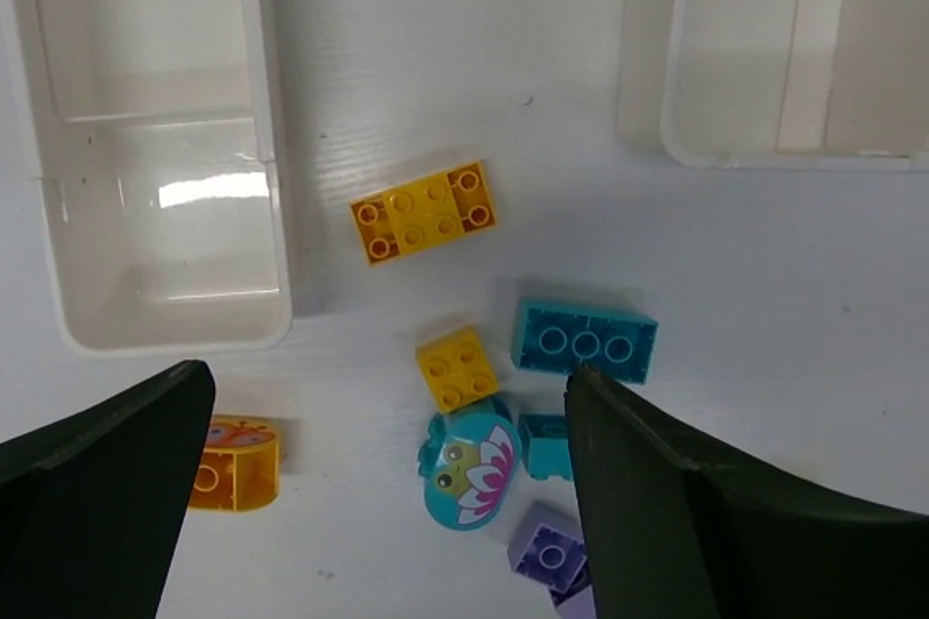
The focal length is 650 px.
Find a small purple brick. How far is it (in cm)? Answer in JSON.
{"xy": [547, 550], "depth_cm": 33.1}
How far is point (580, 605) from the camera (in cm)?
32.3
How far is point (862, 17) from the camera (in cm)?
27.8
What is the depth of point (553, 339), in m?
0.309
